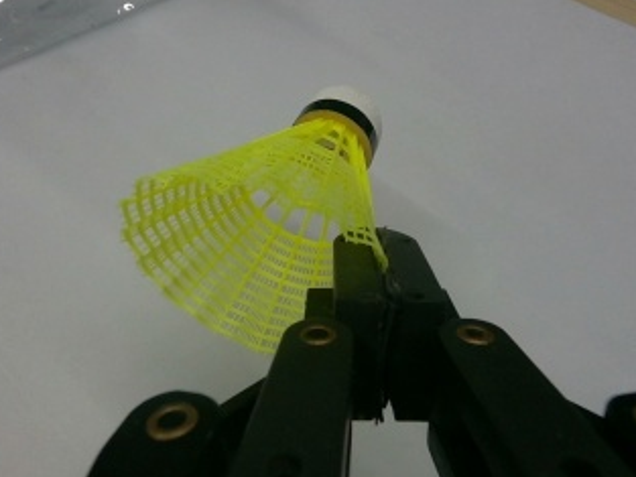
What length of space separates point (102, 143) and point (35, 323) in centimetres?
8.7

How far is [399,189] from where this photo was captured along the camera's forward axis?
0.652 ft

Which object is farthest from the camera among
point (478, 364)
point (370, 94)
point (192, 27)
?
point (192, 27)

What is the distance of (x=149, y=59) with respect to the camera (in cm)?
23.7

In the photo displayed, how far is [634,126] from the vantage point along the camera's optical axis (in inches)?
9.14

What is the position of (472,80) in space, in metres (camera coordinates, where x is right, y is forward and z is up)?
(0.087, 0.245, 0.089)

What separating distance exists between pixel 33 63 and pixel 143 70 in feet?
0.181

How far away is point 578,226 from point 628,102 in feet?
0.344

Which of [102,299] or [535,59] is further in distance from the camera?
[535,59]

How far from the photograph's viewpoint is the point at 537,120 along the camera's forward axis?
230 mm

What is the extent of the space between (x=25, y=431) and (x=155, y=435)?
4.51 inches

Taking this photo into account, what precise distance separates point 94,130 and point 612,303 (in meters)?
0.238

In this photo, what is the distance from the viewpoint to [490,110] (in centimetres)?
23.2

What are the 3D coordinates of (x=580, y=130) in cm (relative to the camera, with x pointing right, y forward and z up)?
(13.9, 22.8, 5.7)

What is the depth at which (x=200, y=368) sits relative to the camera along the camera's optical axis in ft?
0.498

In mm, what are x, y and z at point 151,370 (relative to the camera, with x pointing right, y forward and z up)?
(-56, 151, -45)

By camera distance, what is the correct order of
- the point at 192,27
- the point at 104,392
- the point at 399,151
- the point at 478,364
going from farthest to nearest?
the point at 192,27 > the point at 399,151 > the point at 104,392 > the point at 478,364

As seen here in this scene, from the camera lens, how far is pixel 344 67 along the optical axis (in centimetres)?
24.3

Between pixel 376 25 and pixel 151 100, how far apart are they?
14.0 centimetres

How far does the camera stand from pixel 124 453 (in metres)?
0.053

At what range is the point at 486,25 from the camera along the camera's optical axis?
0.274 m

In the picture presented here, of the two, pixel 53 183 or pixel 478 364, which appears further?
pixel 53 183

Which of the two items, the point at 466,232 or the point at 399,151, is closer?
the point at 466,232
